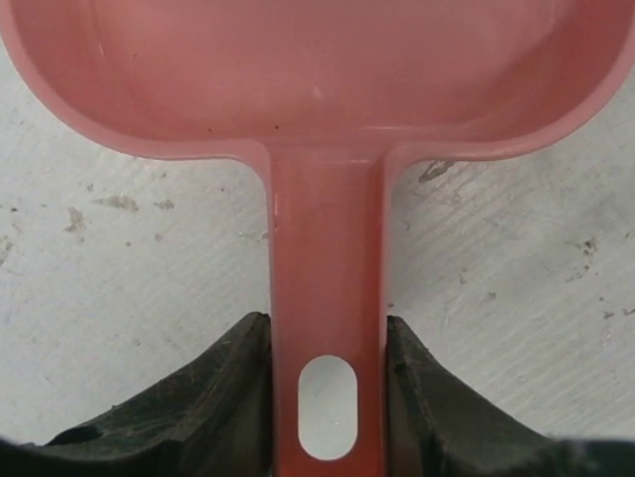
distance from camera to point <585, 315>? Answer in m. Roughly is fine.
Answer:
0.19
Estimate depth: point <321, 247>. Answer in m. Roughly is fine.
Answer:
0.12
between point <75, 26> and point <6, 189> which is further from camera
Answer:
point <6, 189>
